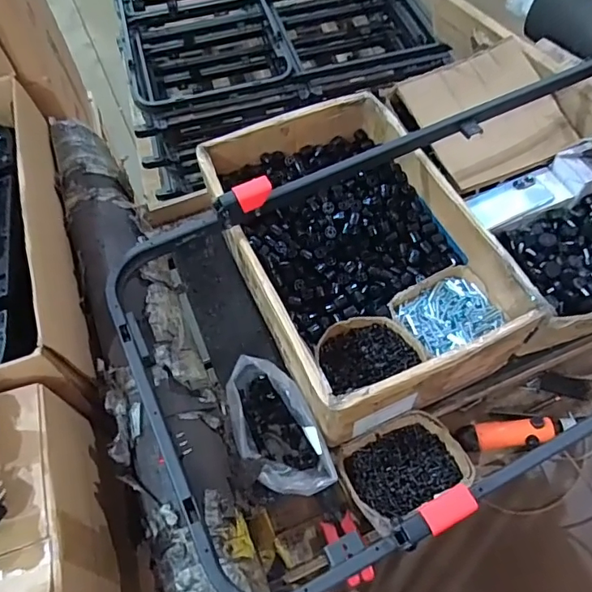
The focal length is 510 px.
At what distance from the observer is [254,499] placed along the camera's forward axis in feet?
2.452

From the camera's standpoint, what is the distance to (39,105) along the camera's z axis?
885mm

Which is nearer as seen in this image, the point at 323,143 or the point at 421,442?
the point at 421,442

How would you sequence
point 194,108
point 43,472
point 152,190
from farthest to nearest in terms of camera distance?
1. point 152,190
2. point 194,108
3. point 43,472

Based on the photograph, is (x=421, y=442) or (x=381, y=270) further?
(x=381, y=270)

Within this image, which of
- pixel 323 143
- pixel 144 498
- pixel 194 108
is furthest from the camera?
pixel 194 108

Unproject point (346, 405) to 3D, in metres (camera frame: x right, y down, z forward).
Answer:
(0.063, 0.136, 0.635)

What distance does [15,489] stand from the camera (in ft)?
1.741

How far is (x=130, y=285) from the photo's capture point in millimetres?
720

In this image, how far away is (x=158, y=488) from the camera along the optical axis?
588 millimetres

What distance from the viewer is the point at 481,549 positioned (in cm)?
132.1

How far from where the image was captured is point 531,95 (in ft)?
2.859

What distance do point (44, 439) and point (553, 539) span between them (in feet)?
4.287

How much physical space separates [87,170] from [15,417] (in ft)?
1.435

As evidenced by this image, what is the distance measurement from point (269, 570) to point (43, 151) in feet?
2.424

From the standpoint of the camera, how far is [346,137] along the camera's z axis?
100.5 cm

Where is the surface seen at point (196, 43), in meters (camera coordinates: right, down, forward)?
(-0.382, -0.970, 1.956)

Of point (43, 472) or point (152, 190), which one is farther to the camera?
point (152, 190)

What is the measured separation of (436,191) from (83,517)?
69.0 centimetres

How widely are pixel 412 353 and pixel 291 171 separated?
416mm

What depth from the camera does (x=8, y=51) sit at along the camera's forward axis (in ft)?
2.656

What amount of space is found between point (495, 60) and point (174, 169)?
1.094m

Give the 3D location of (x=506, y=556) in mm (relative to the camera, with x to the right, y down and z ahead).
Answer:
(543, 673, 1314)
